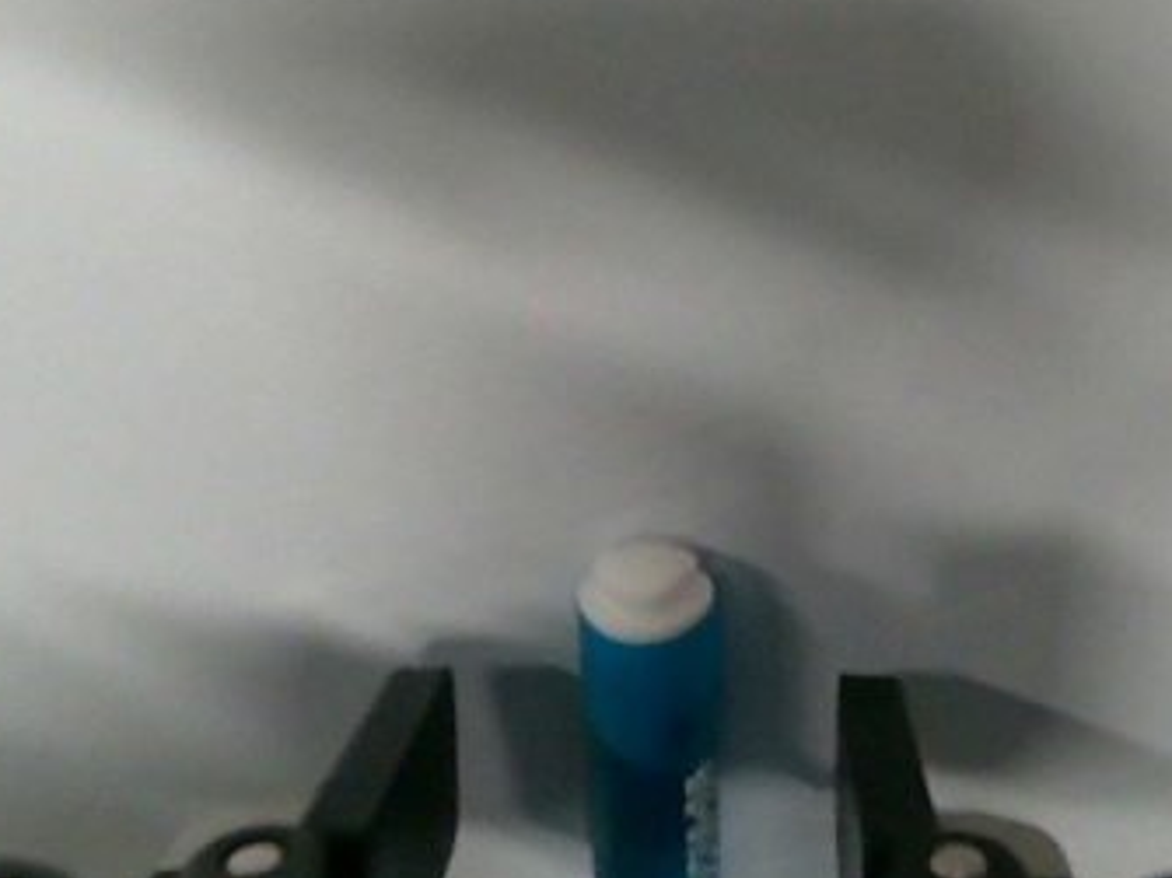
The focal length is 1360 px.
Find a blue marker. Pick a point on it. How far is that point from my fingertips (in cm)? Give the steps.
Where the fingertips would meet: at (654, 754), depth ≈ 16.4 cm
Blue marker: at (648, 813), depth ≈ 15.2 cm
Forward = object depth − fingertip depth = 15.2 − 16.4 = -1.2 cm
Right of the fingertips ≈ 0.0 cm
Down from the fingertips ≈ 0.2 cm
Straight-line distance = √(forward² + right² + down²) = √((-1.2)² + 0.0² + 0.2²) = 1.2 cm
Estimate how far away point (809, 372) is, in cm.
15.3
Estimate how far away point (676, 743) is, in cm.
14.9
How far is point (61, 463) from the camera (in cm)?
16.1
